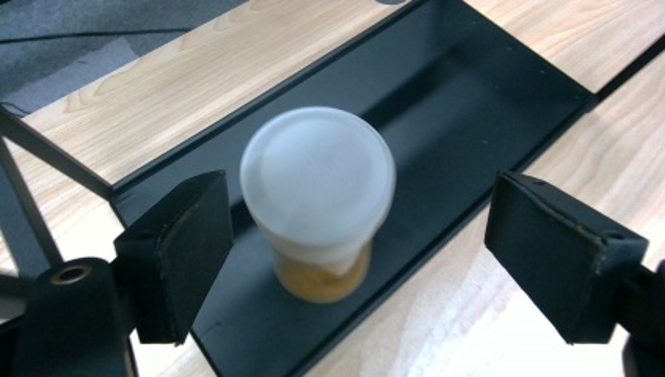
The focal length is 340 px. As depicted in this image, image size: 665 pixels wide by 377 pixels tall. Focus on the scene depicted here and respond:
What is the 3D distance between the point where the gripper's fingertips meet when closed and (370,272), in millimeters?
170

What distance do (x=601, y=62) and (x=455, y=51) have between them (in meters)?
0.163

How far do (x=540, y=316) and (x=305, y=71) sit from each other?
30.5 cm

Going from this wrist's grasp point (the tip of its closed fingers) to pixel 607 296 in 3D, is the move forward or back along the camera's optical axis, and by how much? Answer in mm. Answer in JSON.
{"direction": "back", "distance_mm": 44}

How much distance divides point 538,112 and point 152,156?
0.384 meters

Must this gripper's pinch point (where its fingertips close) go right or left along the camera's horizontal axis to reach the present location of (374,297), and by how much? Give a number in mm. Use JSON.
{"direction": "right", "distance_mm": 22}

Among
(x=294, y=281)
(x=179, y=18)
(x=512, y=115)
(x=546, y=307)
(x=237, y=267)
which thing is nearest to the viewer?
(x=546, y=307)

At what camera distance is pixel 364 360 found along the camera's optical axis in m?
0.239

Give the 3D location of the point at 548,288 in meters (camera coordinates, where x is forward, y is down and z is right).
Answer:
(0.081, 0.024, 0.051)

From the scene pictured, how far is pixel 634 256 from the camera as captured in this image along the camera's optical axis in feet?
0.219

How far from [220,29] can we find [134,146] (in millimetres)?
175

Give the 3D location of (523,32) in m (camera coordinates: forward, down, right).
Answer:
(0.394, -0.182, 0.222)

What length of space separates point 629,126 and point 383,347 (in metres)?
0.327

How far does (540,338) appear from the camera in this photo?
0.249m

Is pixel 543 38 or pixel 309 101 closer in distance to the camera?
pixel 309 101

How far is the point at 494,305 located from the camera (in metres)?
0.258

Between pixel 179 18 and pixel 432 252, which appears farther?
pixel 179 18

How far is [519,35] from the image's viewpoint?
391 millimetres

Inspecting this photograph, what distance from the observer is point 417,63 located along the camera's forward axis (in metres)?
0.368

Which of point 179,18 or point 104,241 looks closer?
point 104,241

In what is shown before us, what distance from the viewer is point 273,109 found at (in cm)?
34.2

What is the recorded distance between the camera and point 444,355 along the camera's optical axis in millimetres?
242

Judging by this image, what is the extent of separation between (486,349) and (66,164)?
0.343 metres

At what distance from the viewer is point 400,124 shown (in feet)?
1.093

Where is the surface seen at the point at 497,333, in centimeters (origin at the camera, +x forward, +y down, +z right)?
(24.9, 10.7, 12.2)

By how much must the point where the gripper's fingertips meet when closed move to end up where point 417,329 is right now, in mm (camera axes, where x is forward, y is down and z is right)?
(135, 95, 53)

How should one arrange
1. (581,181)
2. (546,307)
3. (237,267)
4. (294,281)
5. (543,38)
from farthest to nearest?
(543,38), (581,181), (237,267), (294,281), (546,307)
